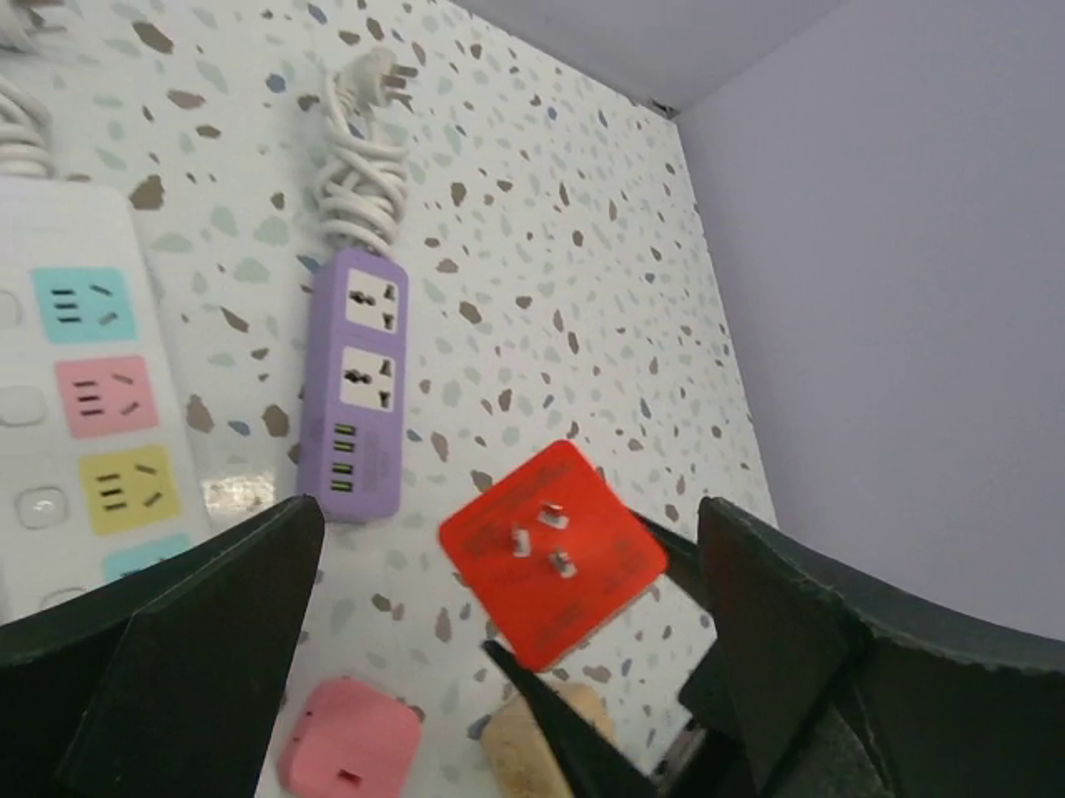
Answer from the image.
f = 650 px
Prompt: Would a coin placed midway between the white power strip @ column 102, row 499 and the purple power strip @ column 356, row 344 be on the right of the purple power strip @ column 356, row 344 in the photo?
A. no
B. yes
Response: A. no

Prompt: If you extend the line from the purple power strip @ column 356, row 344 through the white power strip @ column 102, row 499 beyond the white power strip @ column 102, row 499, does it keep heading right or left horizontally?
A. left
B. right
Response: A. left

